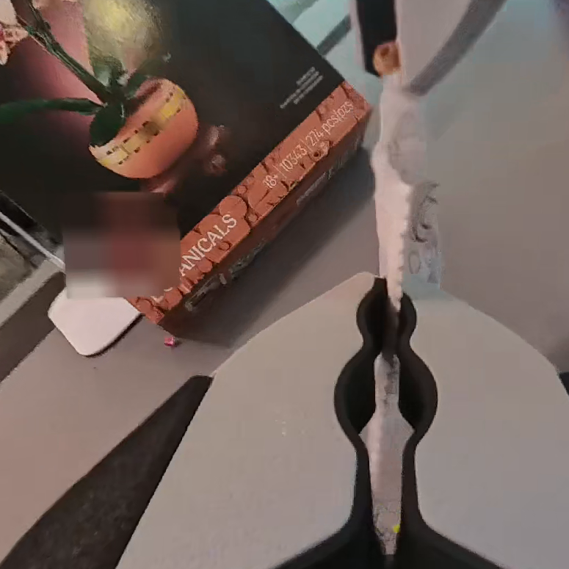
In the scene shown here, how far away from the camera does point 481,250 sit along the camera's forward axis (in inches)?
10.74

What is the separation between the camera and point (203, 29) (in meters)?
0.37

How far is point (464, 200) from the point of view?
1.015 ft

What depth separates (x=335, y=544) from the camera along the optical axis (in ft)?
0.22

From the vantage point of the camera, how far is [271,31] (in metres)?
0.38

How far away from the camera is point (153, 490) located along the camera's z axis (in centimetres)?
7.9

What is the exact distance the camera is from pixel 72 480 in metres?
0.36
